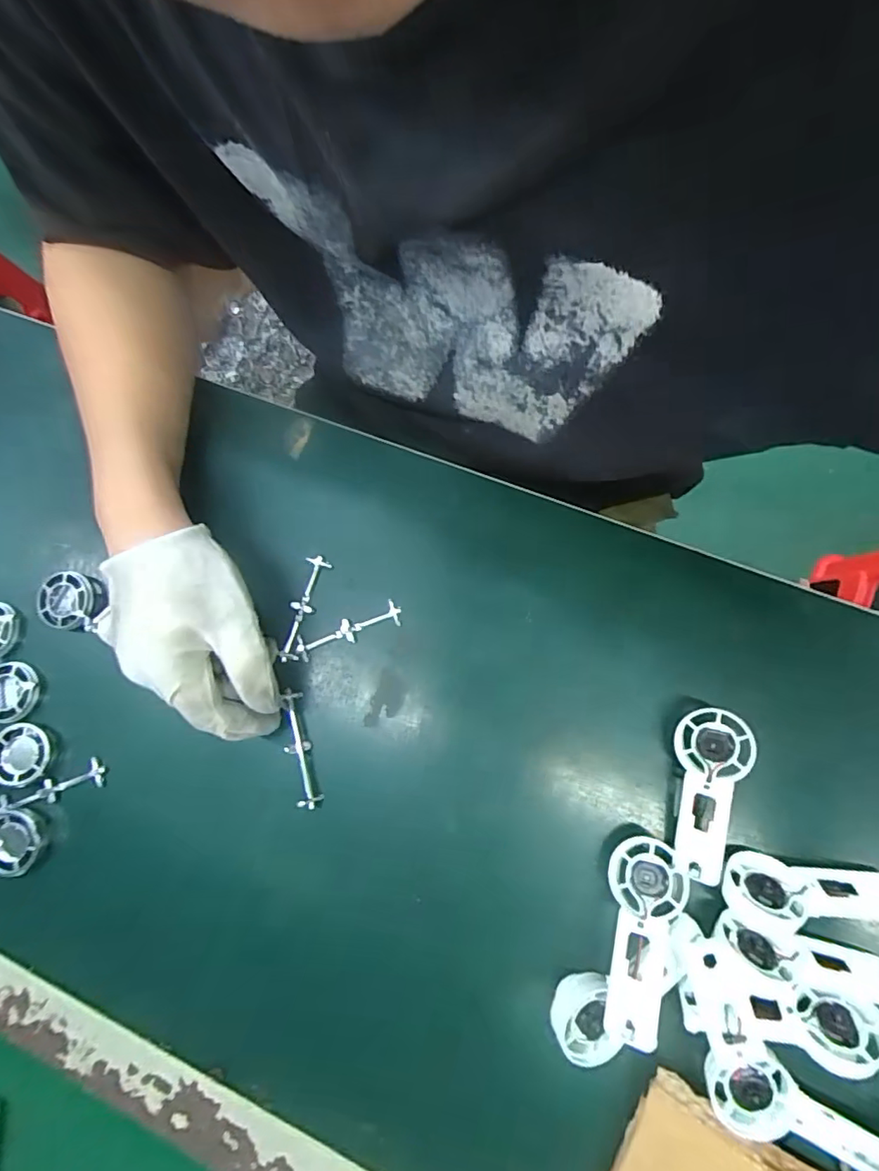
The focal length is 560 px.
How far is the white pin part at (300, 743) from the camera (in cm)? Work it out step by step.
Endpoints: (287, 691), (312, 811)
Physical span ≈ 7.6 cm
Apparent span = √((312 - 287)² + (811 - 691)²) = 123 px
Depth = focal length × physical span / apparent span = 560 × 7.6 / 123 = 34.6 cm
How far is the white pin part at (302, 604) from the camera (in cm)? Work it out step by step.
Endpoints: (322, 555), (284, 663)
Physical span ≈ 7.5 cm
Apparent span = √((322 - 284)² + (663 - 555)²) = 114 px
Depth = focal length × physical span / apparent span = 560 × 7.5 / 114 = 36.8 cm
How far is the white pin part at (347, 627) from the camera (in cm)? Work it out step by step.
Endpoints: (295, 651), (401, 610)
Physical span ≈ 7.4 cm
Apparent span = √((401 - 295)² + (651 - 610)²) = 114 px
Depth = focal length × physical span / apparent span = 560 × 7.4 / 114 = 36.4 cm
